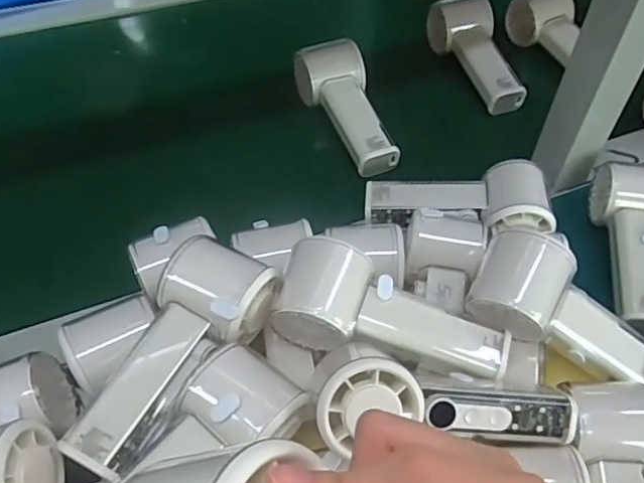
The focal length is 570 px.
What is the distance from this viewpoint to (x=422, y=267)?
420 millimetres

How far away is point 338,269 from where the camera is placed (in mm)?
354

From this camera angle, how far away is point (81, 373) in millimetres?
358

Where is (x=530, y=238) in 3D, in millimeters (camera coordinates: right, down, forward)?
(135, -2, 361)

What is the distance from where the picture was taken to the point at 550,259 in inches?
13.97

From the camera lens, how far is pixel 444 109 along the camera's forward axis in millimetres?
691

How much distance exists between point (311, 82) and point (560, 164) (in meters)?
0.247

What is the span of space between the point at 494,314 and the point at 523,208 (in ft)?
0.370

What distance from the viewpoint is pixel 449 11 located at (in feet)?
2.093

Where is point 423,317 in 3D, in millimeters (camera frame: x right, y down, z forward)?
(66, 49, 361)

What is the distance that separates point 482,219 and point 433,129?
0.265 metres

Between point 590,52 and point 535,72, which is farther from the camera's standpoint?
point 535,72

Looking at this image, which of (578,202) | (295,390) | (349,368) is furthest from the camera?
(578,202)

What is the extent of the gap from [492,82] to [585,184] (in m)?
0.153

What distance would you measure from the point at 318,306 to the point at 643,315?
253 mm

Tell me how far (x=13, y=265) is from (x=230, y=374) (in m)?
0.507

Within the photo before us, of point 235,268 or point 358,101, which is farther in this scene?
point 358,101

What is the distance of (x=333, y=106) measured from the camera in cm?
55.7

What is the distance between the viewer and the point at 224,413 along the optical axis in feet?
0.997

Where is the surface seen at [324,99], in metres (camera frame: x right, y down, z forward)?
(0.003, -0.137, 0.565)

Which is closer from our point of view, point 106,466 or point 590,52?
point 106,466

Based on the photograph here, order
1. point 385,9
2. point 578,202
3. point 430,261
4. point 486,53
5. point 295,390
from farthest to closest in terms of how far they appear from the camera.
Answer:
point 385,9, point 486,53, point 578,202, point 430,261, point 295,390

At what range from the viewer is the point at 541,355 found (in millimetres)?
381
